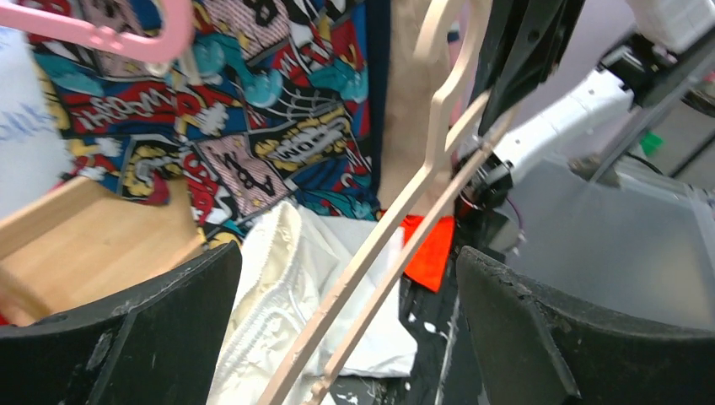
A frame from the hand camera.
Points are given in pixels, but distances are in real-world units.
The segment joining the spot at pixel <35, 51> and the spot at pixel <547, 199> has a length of 88.2 centimetres.
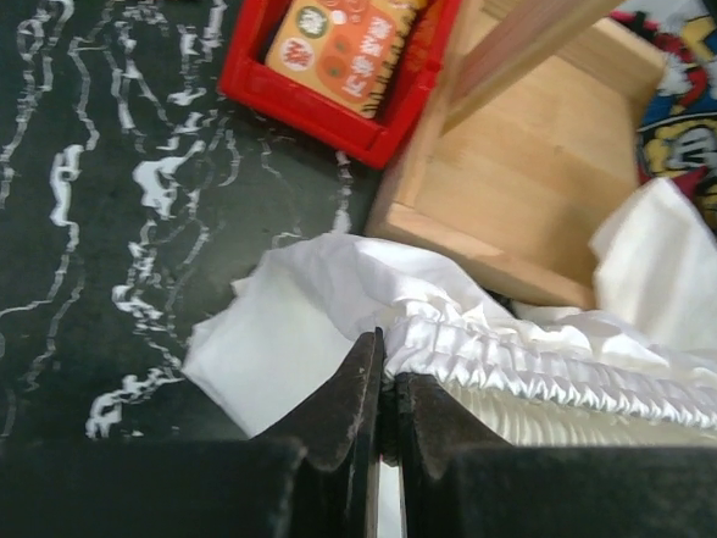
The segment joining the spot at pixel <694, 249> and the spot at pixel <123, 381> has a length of 40.3 centimetres.
